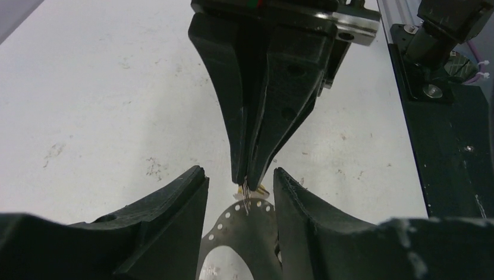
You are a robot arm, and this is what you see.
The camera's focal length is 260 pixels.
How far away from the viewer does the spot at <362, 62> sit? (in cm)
Somewhere near 45.8 cm.
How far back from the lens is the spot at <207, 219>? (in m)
Its depth is about 0.304 m.
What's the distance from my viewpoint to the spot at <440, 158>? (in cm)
Approximately 35.6 cm.
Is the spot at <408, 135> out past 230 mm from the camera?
yes
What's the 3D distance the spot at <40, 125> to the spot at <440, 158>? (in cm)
Just about 57.1 cm.
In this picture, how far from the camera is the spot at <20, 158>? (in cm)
Close to 34.0 cm.
